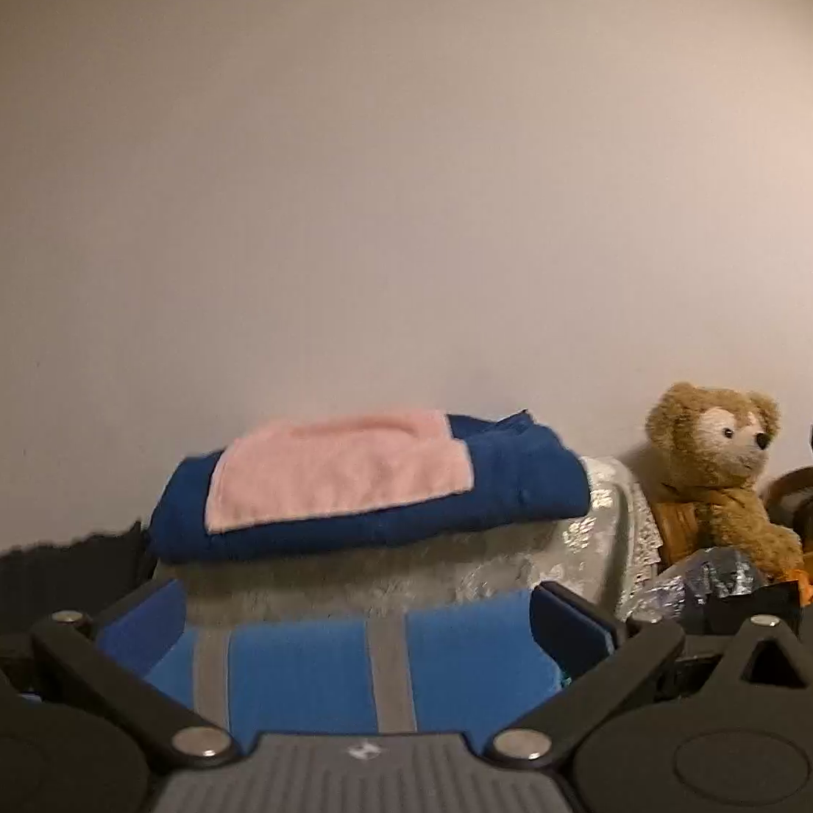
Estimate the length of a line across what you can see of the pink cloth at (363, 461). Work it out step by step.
Physical size ~ 32.3 cm
Endpoints: (211, 482), (466, 447)
Size in the image = sqrt((466 - 211)**2 + (482 - 447)**2) = 257 px
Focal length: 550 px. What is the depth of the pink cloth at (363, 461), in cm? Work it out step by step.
Distance from the camera = focal length * physical size / size in the image = 550 * 32.3 / 257 = 69.1 cm
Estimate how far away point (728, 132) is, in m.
0.711
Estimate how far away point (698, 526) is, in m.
0.715
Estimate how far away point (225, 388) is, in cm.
82.2
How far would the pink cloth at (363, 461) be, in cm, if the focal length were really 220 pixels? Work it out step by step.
Distance from the camera = focal length * physical size / size in the image = 220 * 32.3 / 257 = 27.6 cm
